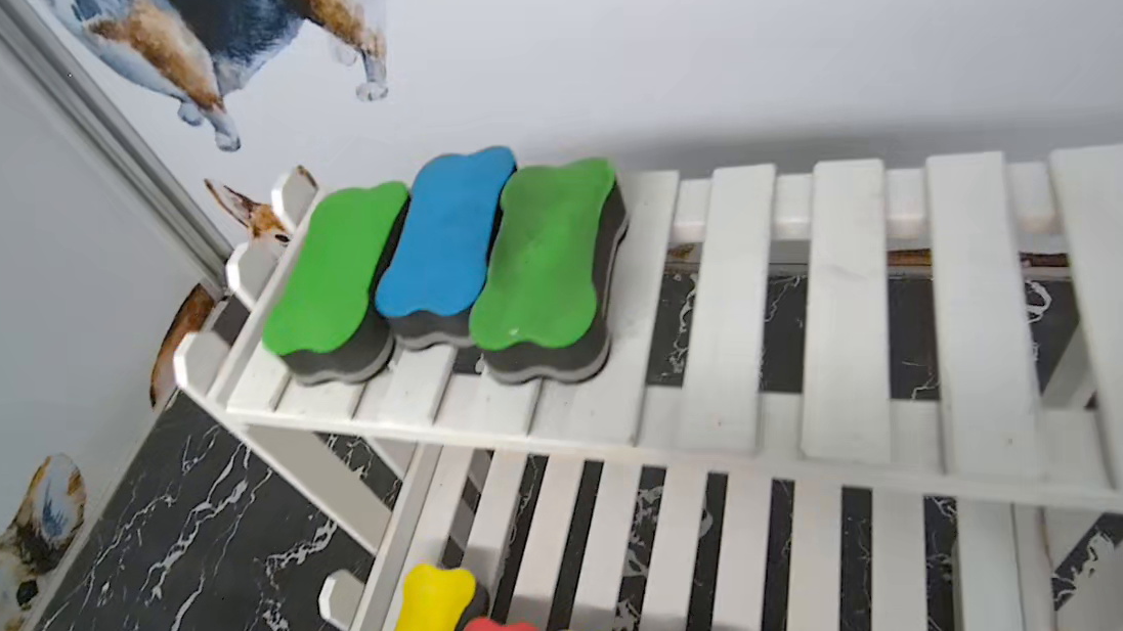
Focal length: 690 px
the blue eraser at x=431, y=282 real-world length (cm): 7.1
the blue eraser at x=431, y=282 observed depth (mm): 216
